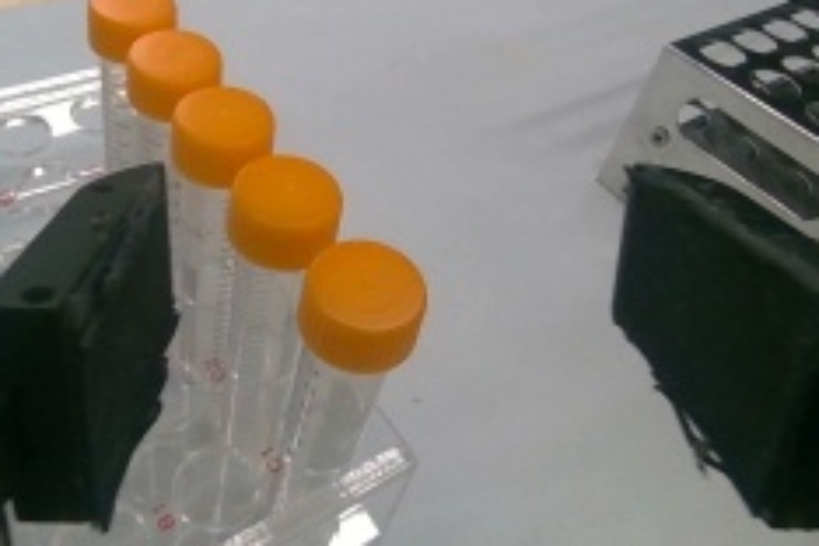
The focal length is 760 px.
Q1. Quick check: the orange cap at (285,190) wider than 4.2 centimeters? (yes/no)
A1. no

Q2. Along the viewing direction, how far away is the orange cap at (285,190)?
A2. roughly 13.9 centimeters

